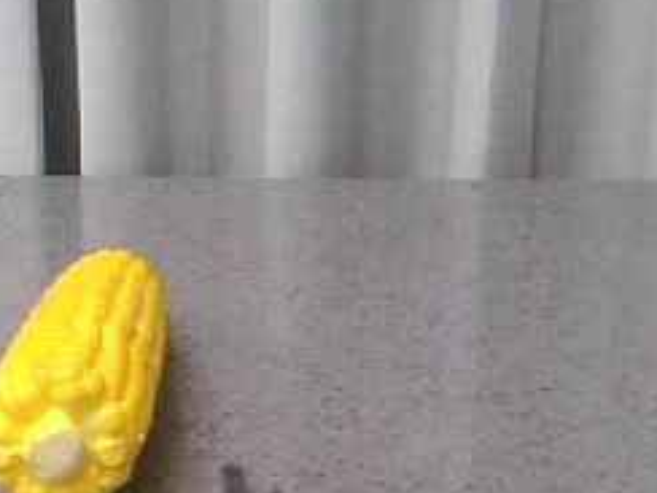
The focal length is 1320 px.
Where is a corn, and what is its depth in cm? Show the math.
Position in the image: (65, 416)
Endpoints: (7, 354), (151, 406)
Size in pixels = √((151 − 7)² + (406 − 354)²) = 153 px
Actual size ≈ 4.5 cm
Depth = focal length × actual size ÷ size in pixels = 1320 × 4.5 ÷ 153 = 38.8 cm
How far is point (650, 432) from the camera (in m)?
0.435
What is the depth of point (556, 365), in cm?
49.4
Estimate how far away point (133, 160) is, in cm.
80.0
